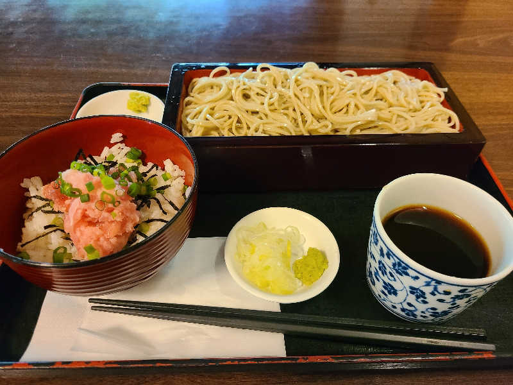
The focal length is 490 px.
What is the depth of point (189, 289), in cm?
25.9
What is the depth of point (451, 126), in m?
0.330
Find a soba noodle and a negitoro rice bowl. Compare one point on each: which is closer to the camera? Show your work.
Soba noodle: at (312, 102), depth ≈ 34.5 cm
Negitoro rice bowl: at (99, 205), depth ≈ 23.1 cm
Comparison: 23.1 < 34.5
Answer: negitoro rice bowl
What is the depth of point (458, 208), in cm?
25.8
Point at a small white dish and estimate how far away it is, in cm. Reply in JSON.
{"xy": [311, 238], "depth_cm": 28.1}
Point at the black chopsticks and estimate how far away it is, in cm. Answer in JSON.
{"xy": [307, 324], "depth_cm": 24.4}
